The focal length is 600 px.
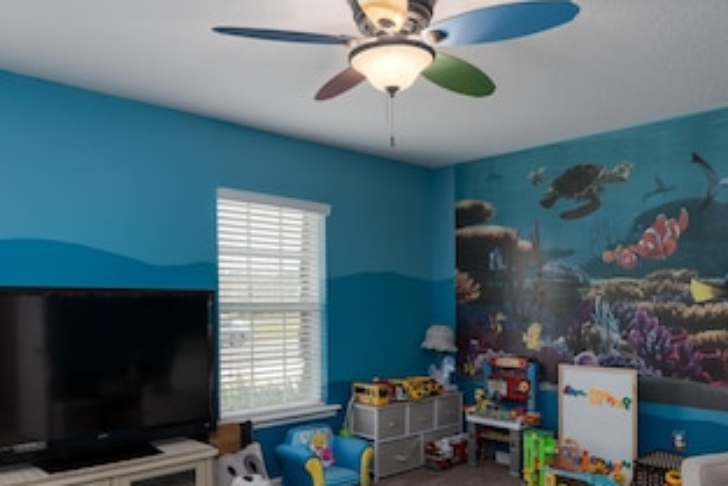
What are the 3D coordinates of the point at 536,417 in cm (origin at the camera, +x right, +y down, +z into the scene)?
(130, 134, 446)

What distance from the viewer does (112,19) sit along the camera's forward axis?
2.70 m

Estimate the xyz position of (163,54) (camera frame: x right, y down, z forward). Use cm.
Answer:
(-99, -91, 306)

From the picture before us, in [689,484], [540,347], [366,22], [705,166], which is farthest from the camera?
[540,347]

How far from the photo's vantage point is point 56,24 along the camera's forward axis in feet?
9.02

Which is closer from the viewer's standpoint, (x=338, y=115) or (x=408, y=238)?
(x=338, y=115)

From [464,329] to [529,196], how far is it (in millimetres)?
1258

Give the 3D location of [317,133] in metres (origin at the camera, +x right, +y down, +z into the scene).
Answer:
(-0.34, -0.76, 4.46)

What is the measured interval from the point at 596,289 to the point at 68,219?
11.7 ft

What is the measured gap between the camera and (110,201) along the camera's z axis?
141 inches

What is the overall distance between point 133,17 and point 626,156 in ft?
10.9

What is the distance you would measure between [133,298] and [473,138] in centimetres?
267

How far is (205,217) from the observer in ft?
13.1

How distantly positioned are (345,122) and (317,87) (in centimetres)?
71

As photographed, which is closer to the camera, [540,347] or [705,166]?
[705,166]

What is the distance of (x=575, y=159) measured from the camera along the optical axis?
4.65m

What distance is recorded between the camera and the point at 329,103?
3.80 metres

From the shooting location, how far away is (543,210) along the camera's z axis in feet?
15.8

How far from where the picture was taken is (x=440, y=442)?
462 centimetres

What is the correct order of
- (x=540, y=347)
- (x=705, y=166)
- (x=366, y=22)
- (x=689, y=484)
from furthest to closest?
(x=540, y=347) → (x=705, y=166) → (x=689, y=484) → (x=366, y=22)

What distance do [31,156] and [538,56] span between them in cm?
270

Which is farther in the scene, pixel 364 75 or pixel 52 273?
pixel 52 273

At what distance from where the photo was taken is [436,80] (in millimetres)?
2439
